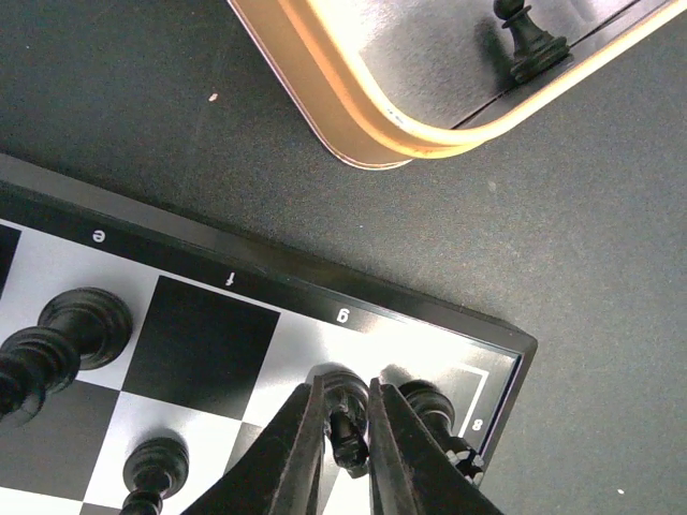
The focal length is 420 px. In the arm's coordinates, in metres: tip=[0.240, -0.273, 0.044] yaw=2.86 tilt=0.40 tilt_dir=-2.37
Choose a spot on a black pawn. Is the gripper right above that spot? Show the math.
Black pawn: pixel (156, 469)
Spot straight below the gripper: (347, 405)
Gap right in the picture ≈ -0.045 m
Gap up in the picture ≈ -0.019 m
Picture right, in the arm's axes = (cos(yaw), sin(yaw)) = (cos(2.86), sin(2.86)) = (-0.961, 0.278)
Picture up, in the arm's axes = (-sin(yaw), cos(yaw)) = (-0.278, -0.961)
Move = gap right · picture right + gap up · picture up = -0.045 · (-0.961, 0.278) + (-0.019) · (-0.278, -0.961) = (0.049, 0.006) m
New position = tip + move = (0.240, -0.273) + (0.049, 0.006) = (0.289, -0.267) m
Distance to move = √(0.049² + 0.006²) = 0.049 m
Lined up (within 0.02 m)? 0.049 ≥ 0.02, so no
